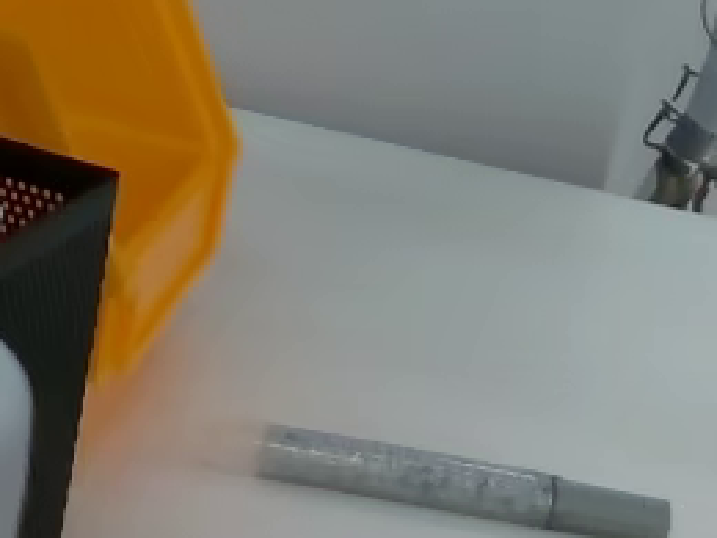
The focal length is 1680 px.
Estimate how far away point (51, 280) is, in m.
0.346
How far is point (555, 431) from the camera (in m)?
0.524
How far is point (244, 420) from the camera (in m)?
0.501
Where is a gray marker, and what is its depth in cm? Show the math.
Location: (315, 459)
Opposite edges: (260, 449), (667, 523)
Apparent size = sqrt((667 - 260)**2 + (523 - 449)**2) = 414 px
True size ~ 11.2 cm
Distance from the camera = focal length * true size / apparent size = 1680 * 11.2 / 414 = 45.4 cm
